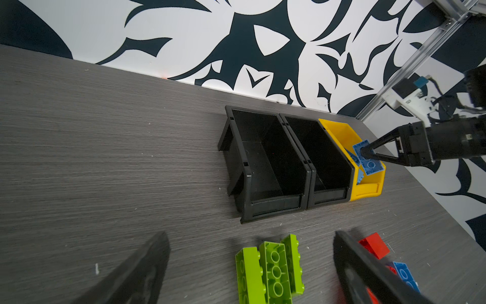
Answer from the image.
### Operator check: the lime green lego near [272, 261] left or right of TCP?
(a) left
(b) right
(b)

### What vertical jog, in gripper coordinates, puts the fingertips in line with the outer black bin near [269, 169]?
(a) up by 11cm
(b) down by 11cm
(b)

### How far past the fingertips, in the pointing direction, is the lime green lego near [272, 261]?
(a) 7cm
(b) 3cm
(a)

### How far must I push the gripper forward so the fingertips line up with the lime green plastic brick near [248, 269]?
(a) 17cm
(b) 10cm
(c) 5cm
(c)

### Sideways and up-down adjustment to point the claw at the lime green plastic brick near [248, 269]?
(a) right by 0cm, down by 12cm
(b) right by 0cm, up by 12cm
(a)

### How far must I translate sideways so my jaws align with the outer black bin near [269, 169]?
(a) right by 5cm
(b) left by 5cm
(a)

